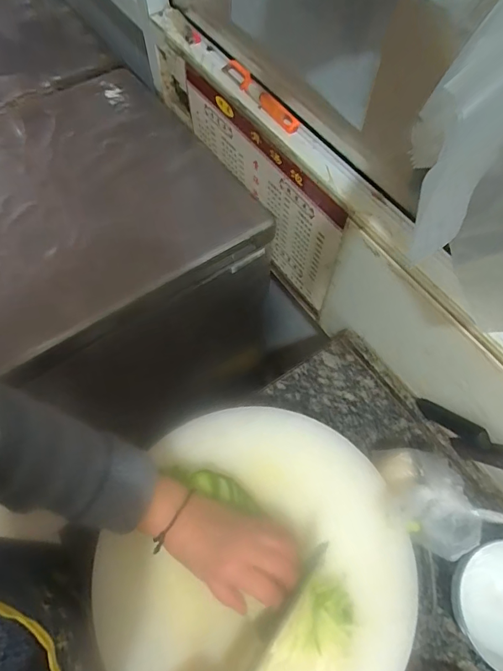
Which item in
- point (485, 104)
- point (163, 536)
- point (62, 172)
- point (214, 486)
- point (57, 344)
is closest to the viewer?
point (485, 104)

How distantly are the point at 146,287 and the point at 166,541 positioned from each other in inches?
15.59

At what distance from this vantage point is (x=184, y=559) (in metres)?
0.42

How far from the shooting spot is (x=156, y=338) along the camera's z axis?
808 millimetres

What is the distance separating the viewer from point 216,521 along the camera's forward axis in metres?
0.44

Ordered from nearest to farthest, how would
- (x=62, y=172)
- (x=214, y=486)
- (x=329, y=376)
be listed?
(x=214, y=486), (x=329, y=376), (x=62, y=172)

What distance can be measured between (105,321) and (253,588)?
0.45m

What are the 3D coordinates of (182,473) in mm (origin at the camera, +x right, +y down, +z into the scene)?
(-84, 168, 511)

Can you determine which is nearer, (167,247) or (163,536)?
(163,536)

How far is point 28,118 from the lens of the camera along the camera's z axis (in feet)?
2.89

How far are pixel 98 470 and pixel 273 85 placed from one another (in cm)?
62.1

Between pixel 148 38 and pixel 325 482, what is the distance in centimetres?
85.6

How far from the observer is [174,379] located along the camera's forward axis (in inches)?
37.96

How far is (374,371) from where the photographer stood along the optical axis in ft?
2.27

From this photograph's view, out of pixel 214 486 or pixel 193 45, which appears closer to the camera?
pixel 214 486

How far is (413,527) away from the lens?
515 millimetres

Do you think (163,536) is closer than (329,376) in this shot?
Yes

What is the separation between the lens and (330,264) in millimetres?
680

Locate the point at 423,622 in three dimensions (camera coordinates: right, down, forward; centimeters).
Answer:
(22.2, 37.2, 54.7)

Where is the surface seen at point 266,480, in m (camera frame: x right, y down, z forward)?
(0.020, 0.189, 0.552)

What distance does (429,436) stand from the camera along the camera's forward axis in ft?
2.18

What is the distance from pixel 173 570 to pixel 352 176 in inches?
21.95
